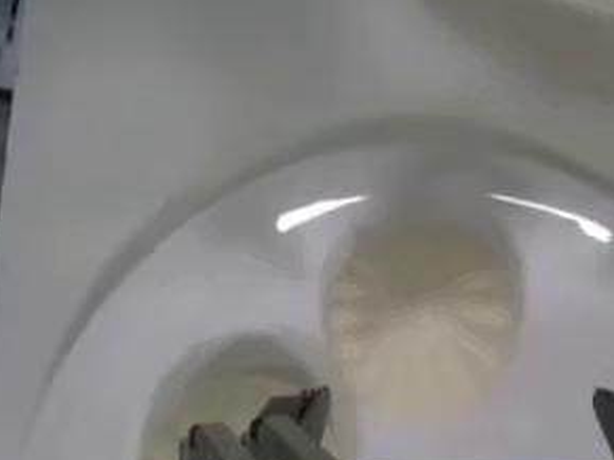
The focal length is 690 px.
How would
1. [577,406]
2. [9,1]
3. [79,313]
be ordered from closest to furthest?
[577,406] < [79,313] < [9,1]

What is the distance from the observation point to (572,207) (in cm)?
28.3

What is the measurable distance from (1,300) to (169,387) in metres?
0.090

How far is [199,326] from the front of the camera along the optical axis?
29.9cm

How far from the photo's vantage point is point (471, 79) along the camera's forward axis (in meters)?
0.325

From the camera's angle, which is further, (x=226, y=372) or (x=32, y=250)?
(x=32, y=250)

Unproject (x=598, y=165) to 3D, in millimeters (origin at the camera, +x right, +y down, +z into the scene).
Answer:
(136, -30, 307)

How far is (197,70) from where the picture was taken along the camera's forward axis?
344 mm

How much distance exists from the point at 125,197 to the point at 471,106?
165 millimetres

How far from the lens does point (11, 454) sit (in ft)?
1.034

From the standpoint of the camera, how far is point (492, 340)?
0.285m

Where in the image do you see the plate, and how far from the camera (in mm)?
(425, 317), 287 mm

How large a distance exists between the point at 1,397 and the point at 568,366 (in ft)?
0.803

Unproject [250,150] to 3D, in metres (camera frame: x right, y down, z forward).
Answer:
(-0.025, -0.037, 0.331)

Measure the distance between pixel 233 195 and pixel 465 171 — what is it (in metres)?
0.098

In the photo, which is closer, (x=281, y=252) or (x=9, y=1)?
(x=281, y=252)

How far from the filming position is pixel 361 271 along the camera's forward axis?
294mm

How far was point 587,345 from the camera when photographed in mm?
285
